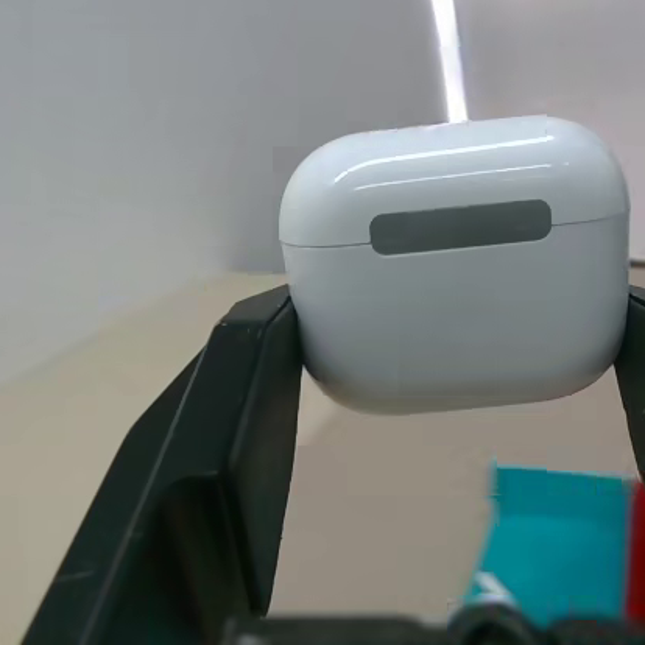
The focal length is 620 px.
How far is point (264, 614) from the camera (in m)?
0.070
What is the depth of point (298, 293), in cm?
8.7
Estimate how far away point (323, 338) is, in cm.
8.8
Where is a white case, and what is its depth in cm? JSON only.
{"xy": [457, 251], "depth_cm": 8.3}
